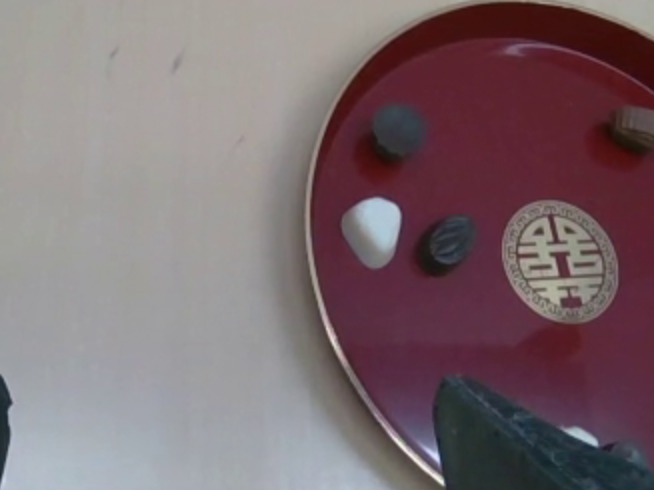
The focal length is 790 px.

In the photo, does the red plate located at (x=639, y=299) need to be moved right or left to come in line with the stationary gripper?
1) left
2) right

1

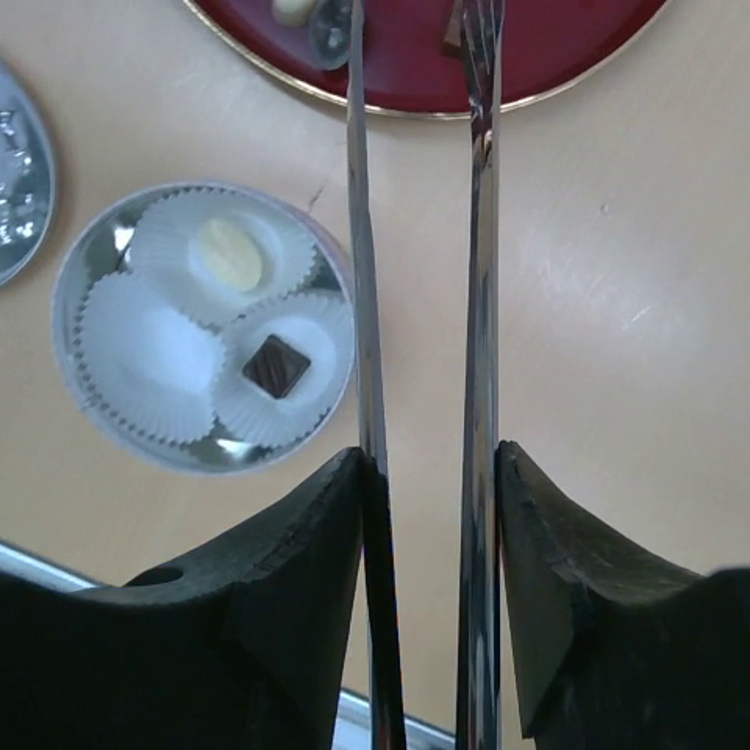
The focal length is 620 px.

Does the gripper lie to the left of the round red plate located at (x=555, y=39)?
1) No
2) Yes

2

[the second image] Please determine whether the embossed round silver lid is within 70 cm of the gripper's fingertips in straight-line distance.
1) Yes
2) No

1

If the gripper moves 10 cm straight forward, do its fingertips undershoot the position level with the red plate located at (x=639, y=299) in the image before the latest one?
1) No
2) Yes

2

